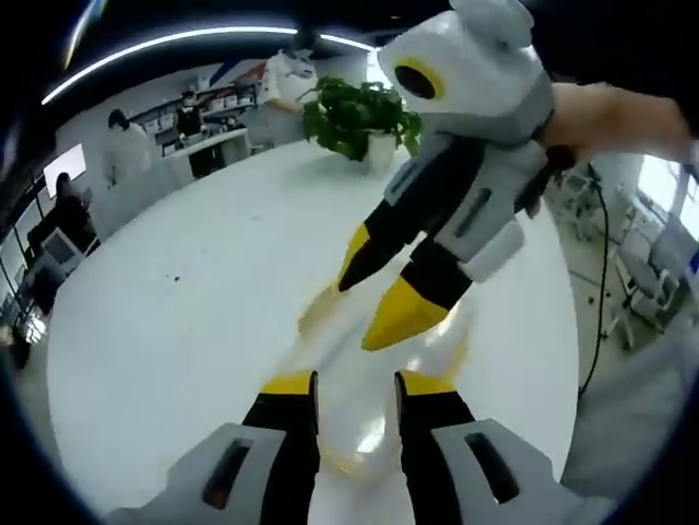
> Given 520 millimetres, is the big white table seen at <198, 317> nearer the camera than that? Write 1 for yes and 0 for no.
1
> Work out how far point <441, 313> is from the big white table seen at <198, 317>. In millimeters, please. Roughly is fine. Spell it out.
three hundred one millimetres
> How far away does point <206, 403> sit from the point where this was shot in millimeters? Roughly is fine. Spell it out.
one hundred sixty-nine millimetres
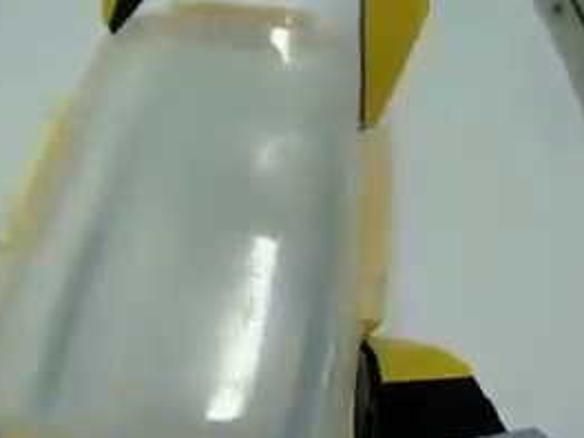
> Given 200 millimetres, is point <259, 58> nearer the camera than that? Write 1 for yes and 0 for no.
0
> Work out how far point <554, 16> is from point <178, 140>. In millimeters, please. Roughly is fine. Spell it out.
one thousand eight hundred ninety-eight millimetres
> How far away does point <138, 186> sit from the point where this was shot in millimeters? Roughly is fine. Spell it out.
two hundred nineteen millimetres
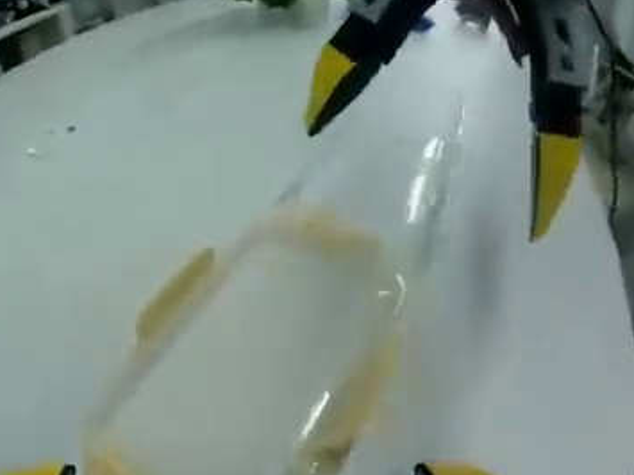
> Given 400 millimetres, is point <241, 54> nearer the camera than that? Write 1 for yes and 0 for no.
0
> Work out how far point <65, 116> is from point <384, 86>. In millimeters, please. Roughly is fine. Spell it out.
four hundred fifteen millimetres
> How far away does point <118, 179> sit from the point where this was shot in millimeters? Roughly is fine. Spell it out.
two hundred ninety-three millimetres
